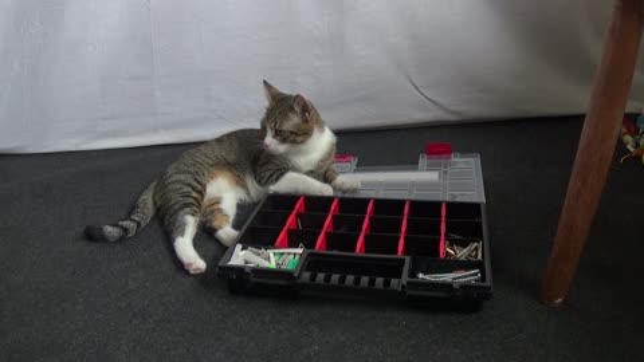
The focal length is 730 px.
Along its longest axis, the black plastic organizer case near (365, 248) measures 15 inches.
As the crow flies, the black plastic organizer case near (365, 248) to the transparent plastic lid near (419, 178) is 10 inches.
